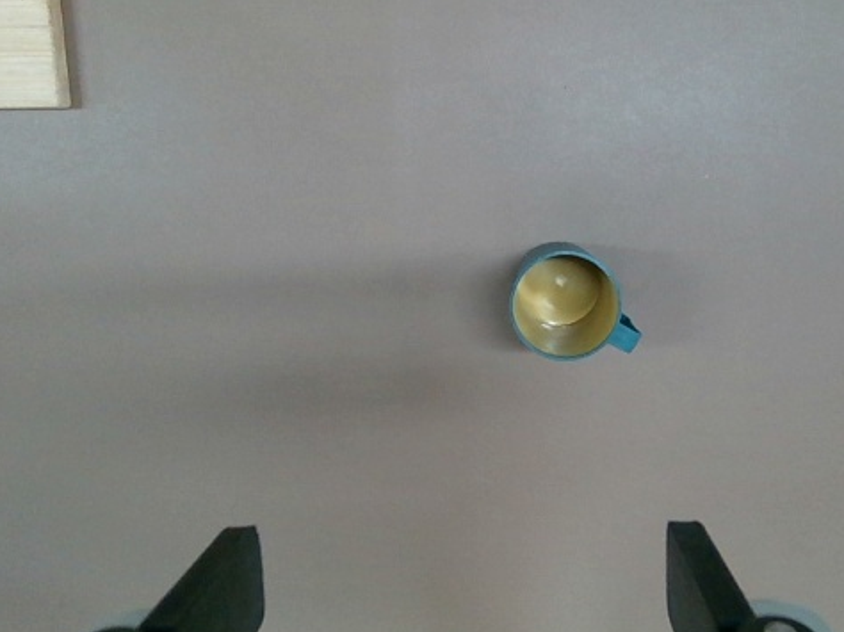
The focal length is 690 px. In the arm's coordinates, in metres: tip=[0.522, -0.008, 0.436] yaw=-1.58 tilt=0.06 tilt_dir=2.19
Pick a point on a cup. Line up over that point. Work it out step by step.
Cup: at (567, 314)
Where the gripper would land: (515, 283)
Error right in the picture ≈ 0.044 m
Error up in the picture ≈ -0.031 m
Picture right, in the arm's axes = (cos(yaw), sin(yaw)) = (cos(-1.58), sin(-1.58)) = (-0.009, -1.000)
Picture up, in the arm's axes = (-sin(yaw), cos(yaw)) = (1.000, -0.009)
Move = error right * picture right + error up * picture up = 0.044 * (-0.009, -1.000) + (-0.031) * (1.000, -0.009) = (-0.031, -0.044) m
Goal = tip + move = (0.522, -0.008) + (-0.031, -0.044) = (0.491, -0.052) m
Length of the move = sqrt((-0.031)^2 + (-0.044)^2) = 0.054 m
Lined up already (within 0.02 m)? 0.054 >= 0.02, so no
